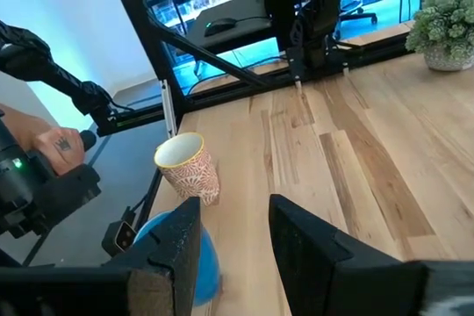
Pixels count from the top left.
Query: So is the mug at (x=190, y=180) left of the fingers, or right of them?
Result: left
